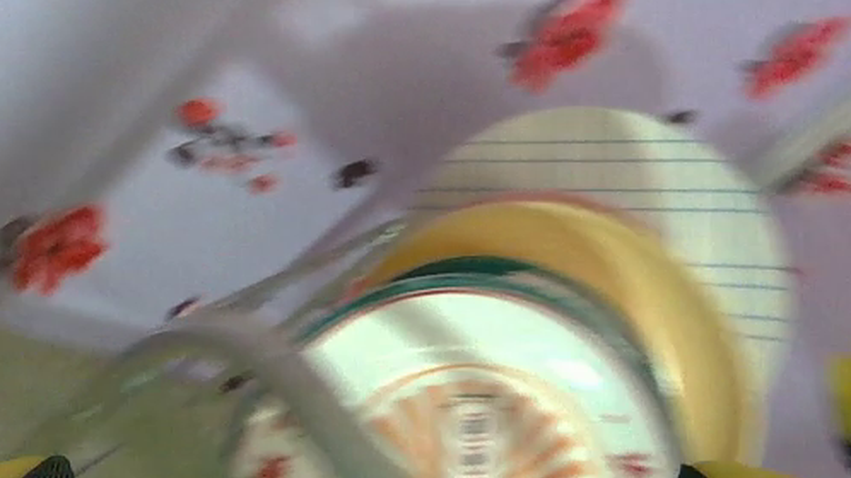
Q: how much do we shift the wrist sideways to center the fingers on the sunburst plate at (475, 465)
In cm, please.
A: 4.0 cm right
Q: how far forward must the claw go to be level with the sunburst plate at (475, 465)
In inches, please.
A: about 4.7 in
